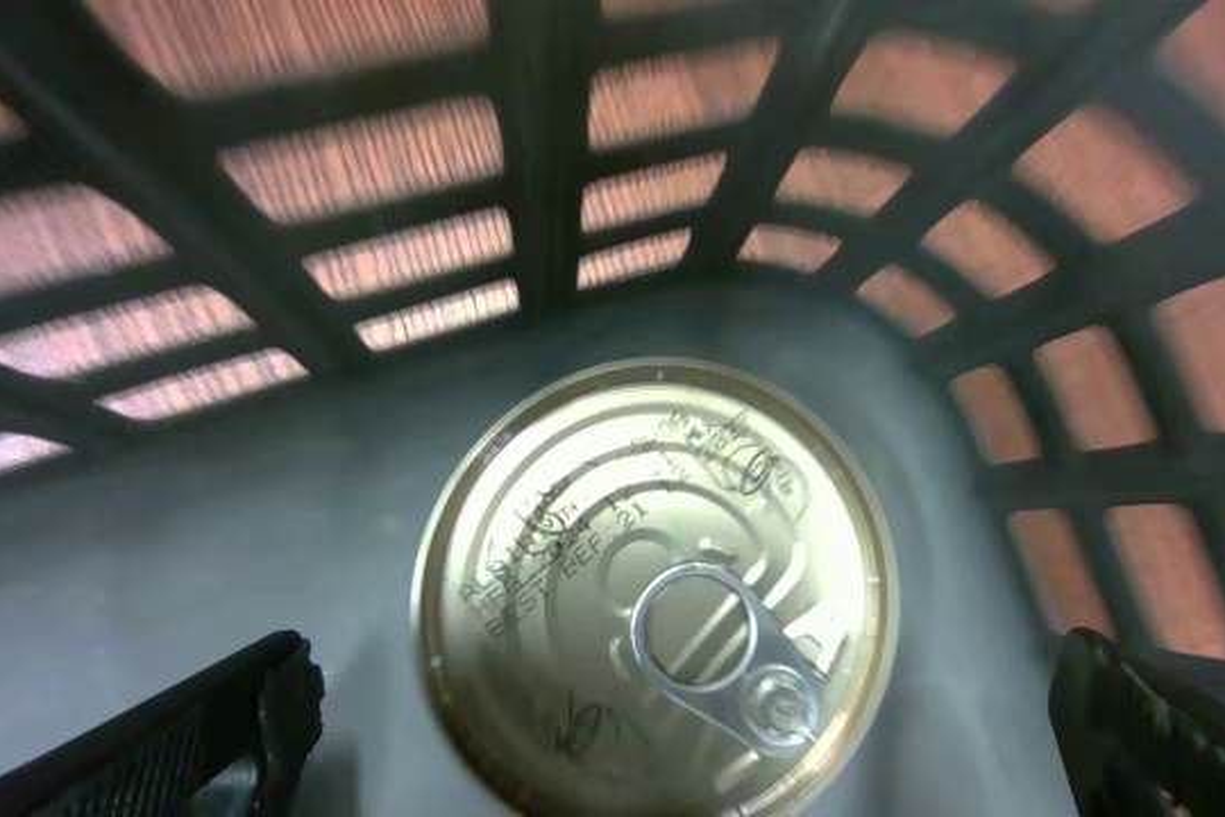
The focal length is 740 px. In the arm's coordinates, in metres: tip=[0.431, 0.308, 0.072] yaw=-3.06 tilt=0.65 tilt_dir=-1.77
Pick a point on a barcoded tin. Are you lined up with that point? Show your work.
Barcoded tin: at (656, 477)
Spot straight below the gripper: (652, 644)
Offset right in the image ≈ 0.000 m
Offset up in the image ≈ 0.026 m
Image right, in the arm's axes = (cos(yaw), sin(yaw)) = (cos(-3.06), sin(-3.06)) = (-0.997, -0.082)
Image up, in the arm's axes = (-sin(yaw), cos(yaw)) = (0.082, -0.997)
Move = offset right × image right + offset up × image up = 0.000 × (-0.997, -0.082) + 0.026 × (0.082, -0.997) = (0.002, -0.026) m
Goal = tip + move = (0.431, 0.308) + (0.002, -0.026) = (0.433, 0.282) m
Length of the move = √(0.002² + (-0.026)²) = 0.026 m
Lined up (within 0.02 m)? 0.026 ≥ 0.02, so no
